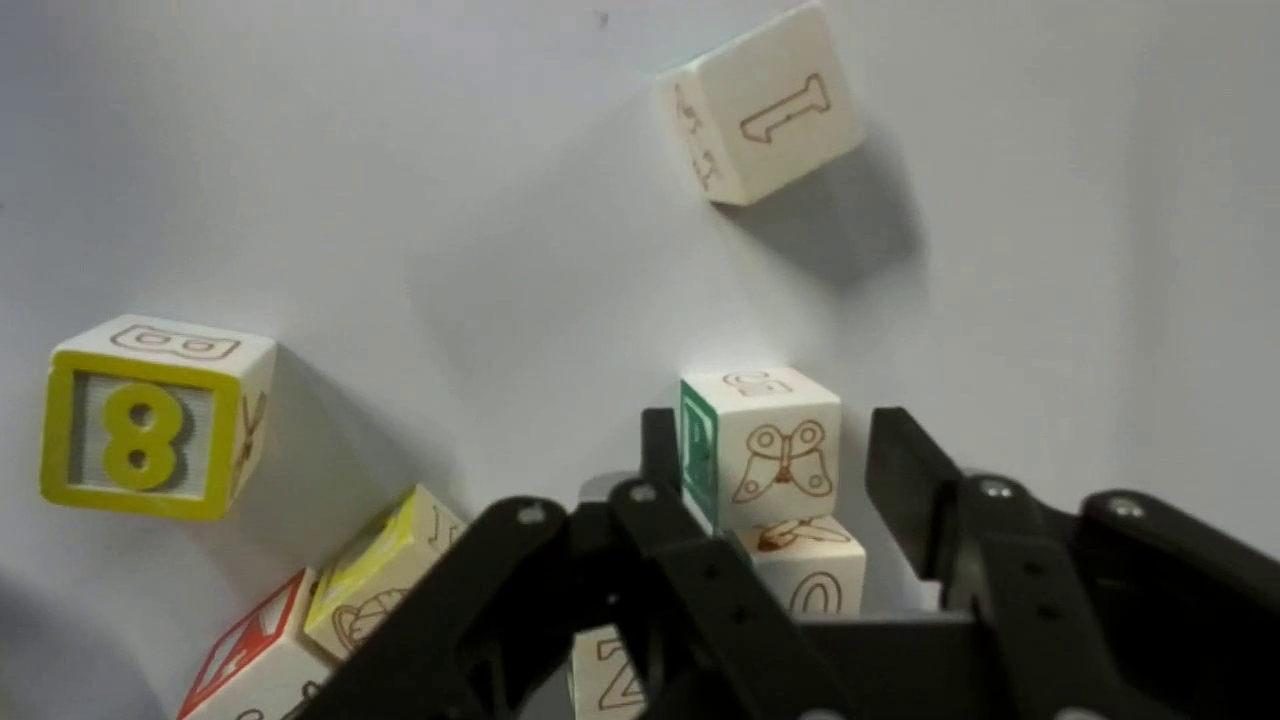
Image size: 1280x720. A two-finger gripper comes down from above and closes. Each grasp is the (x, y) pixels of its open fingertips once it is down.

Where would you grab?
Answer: [[37, 382], [321, 421]]

